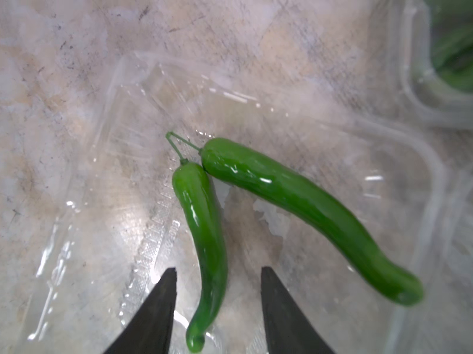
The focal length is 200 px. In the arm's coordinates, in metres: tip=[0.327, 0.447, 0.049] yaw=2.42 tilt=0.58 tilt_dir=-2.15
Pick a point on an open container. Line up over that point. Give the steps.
Open container: at (138, 101)
Going straight down, the gripper lands at: (219, 280)
Gap right in the picture: about -0.060 m
Gap up in the picture: about 0.098 m
Picture right, in the arm's axes = (cos(yaw), sin(yaw)) = (cos(2.42), sin(2.42)) = (-0.751, 0.661)
Picture up, in the arm's axes = (-sin(yaw), cos(yaw)) = (-0.661, -0.751)
Move = gap right * picture right + gap up * picture up = -0.060 * (-0.751, 0.661) + 0.098 * (-0.661, -0.751) = (-0.020, -0.113) m
New position = tip + move = (0.327, 0.447) + (-0.020, -0.113) = (0.307, 0.334) m
Distance to move = sqrt((-0.020)^2 + (-0.113)^2) = 0.115 m
Lined up before moving (within 0.02 m)? 0.115 >= 0.02, so no
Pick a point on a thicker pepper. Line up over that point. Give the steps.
Thicker pepper: at (303, 196)
Going straight down, the gripper lands at: (219, 280)
Gap right in the picture: about 0.038 m
Gap up in the picture: about 0.039 m
Picture right, in the arm's axes = (cos(yaw), sin(yaw)) = (cos(2.42), sin(2.42)) = (-0.751, 0.661)
Picture up, in the arm's axes = (-sin(yaw), cos(yaw)) = (-0.661, -0.751)
Move = gap right * picture right + gap up * picture up = 0.038 * (-0.751, 0.661) + 0.039 * (-0.661, -0.751) = (-0.054, -0.004) m
New position = tip + move = (0.327, 0.447) + (-0.054, -0.004) = (0.273, 0.443) m
Distance to move = sqrt((-0.054)^2 + (-0.004)^2) = 0.054 m
Lined up before moving (within 0.02 m)? 0.054 >= 0.02, so no
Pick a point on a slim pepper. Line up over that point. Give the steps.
Slim pepper: at (205, 221)
Going straight down, the gripper lands at: (219, 280)
Gap right in the picture: about -0.005 m
Gap up in the picture: about 0.027 m
Picture right, in the arm's axes = (cos(yaw), sin(yaw)) = (cos(2.42), sin(2.42)) = (-0.751, 0.661)
Picture up, in the arm's axes = (-sin(yaw), cos(yaw)) = (-0.661, -0.751)
Move = gap right * picture right + gap up * picture up = -0.005 * (-0.751, 0.661) + 0.027 * (-0.661, -0.751) = (-0.014, -0.024) m
New position = tip + move = (0.327, 0.447) + (-0.014, -0.024) = (0.313, 0.423) m
Distance to move = sqrt((-0.014)^2 + (-0.024)^2) = 0.028 m
Lined up before moving (within 0.02 m)? 0.028 >= 0.02, so no
